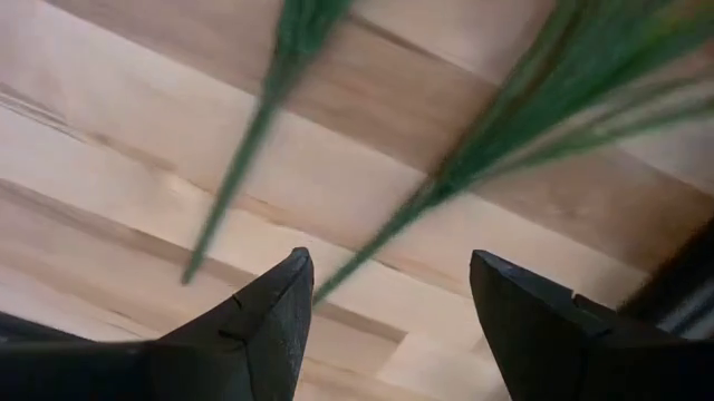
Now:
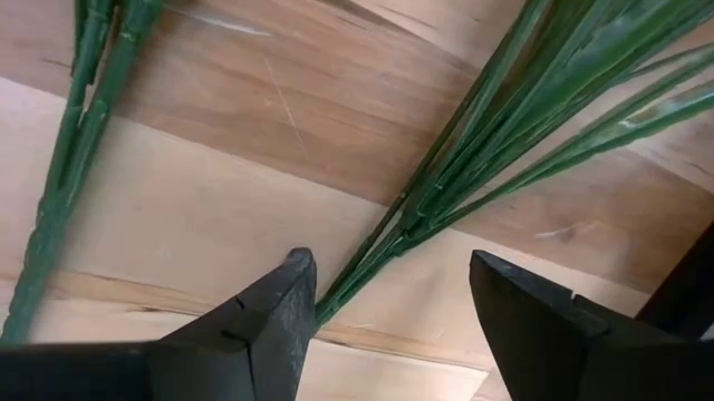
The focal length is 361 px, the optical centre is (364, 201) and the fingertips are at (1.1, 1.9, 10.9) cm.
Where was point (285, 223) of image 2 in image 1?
[366, 178]
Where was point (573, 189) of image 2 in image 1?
[573, 179]
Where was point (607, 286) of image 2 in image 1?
[608, 261]
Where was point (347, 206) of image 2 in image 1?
[403, 172]
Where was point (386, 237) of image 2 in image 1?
[425, 195]
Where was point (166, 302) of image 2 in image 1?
[291, 220]
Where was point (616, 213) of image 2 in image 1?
[613, 202]
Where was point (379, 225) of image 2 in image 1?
[421, 186]
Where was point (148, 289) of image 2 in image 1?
[282, 210]
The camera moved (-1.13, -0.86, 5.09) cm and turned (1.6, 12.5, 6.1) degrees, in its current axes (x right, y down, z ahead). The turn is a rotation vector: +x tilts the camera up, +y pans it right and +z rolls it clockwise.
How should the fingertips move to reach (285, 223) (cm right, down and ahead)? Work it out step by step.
Same point in image 1: (366, 178)
Lens distortion: small
Without the rotation = (366, 178) rotated by (-1.6, -12.5, -6.1) degrees = (284, 192)
Disparity in y = 192 - 223 = -31 px
Pixels from centre = 192 - 201 = -9 px
Depth = (focal length × move down - pixels from centre × move ahead) / disparity = (361 × (-0.86) - (-9) × 5.09) / (-31) = (-310.46 - (-45.81)) / (-31) = -264.65 / (-31) = 8.5 cm
Right of the camera = (x - centre x) × depth / focal length = (285 - 364) × 8.5 / 361 = -1.9 cm
Down from the camera = (y - centre y) × depth / focal length = (223 - 201) × 8.5 / 361 = 0.5 cm
From the fingertips = (right, down, depth) - fingertips = (-1.9, 0.5, 8.5) - (1.1, 1.9, 10.9) = (-3.0, -1.4, -2.4) cm
Between the fingers? no
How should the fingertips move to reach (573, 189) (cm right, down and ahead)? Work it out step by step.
Same point in image 1: (573, 179)
Lens distortion: small
Without the rotation = (573, 179) rotated by (-1.6, -12.5, -6.1) degrees = (476, 175)
Disparity in x = 476 - 573 = -97 px
Pixels from centre = 476 - 364 = 112 px
Depth = (focal length × move right - pixels from centre × move ahead) / disparity = (361 × (-1.13) - 112 × 5.09) / (-97) = (-407.93 - 570.08) / (-97) = -978.01 / (-97) = 10.1 cm
Right of the camera = (x - centre x) × depth / focal length = (573 - 364) × 10.1 / 361 = 5.8 cm
Down from the camera = (y - centre y) × depth / focal length = (189 - 201) × 10.1 / 361 = -0.3 cm
From the fingertips = (right, down, depth) - fingertips = (5.8, -0.3, 10.1) - (1.1, 1.9, 10.9) = (4.7, -2.2, -0.8) cm
Between the fingers? no
